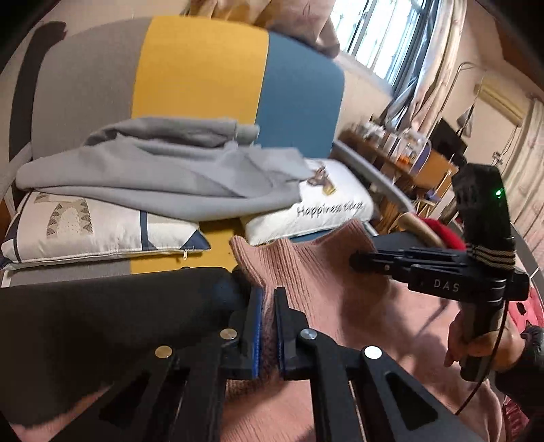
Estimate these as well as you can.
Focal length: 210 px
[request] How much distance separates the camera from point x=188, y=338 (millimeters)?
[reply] Close to 147 mm.
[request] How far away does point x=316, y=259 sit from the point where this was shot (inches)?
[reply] I'd estimate 7.0 in.
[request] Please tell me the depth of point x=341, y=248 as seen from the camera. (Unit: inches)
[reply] That's 7.5 in.
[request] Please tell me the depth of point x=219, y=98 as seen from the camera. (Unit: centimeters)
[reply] Depth: 49.5 cm.
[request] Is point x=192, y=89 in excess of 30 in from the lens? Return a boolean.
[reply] False
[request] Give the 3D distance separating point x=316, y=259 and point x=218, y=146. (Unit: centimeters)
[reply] Just about 44.9 cm.
